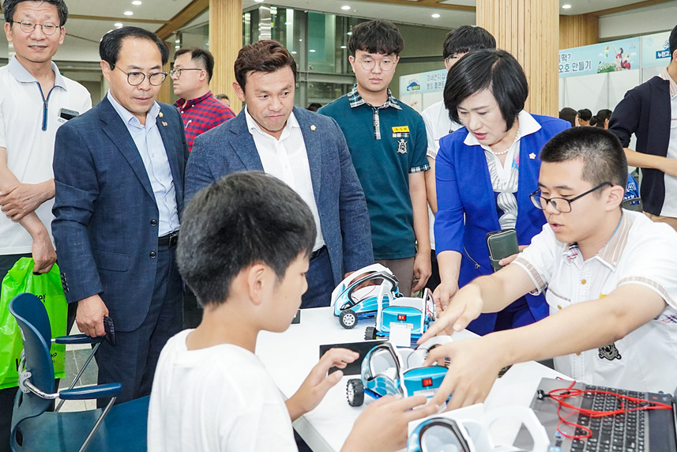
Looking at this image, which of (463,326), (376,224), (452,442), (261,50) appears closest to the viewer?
(452,442)

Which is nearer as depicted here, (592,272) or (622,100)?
(592,272)

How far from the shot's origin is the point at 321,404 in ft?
4.65

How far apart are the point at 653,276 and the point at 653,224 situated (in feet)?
0.76

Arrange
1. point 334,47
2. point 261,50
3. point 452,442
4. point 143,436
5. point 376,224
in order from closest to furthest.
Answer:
point 452,442 < point 143,436 < point 261,50 < point 376,224 < point 334,47

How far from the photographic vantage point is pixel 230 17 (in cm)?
1188

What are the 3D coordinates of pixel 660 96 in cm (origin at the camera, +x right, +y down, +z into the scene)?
(153, -62, 316)

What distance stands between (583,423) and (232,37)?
11429 millimetres

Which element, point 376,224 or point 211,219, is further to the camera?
point 376,224

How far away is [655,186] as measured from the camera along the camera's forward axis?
126 inches

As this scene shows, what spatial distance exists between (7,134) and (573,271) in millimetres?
1942

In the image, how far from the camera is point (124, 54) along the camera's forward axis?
2.22m

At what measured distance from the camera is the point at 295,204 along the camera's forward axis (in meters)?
1.15

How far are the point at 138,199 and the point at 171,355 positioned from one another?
4.17ft

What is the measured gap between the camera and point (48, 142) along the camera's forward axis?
8.10 ft

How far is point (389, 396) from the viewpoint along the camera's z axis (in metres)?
1.18

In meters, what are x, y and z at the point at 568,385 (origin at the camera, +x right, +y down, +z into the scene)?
(0.48, 0.33, 1.40)

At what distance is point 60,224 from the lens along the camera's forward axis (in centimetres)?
217

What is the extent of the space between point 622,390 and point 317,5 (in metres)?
13.4

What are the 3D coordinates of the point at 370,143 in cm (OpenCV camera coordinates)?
(14, -35, 290)

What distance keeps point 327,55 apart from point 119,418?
13.4m

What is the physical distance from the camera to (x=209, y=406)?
975mm

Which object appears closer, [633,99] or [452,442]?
[452,442]
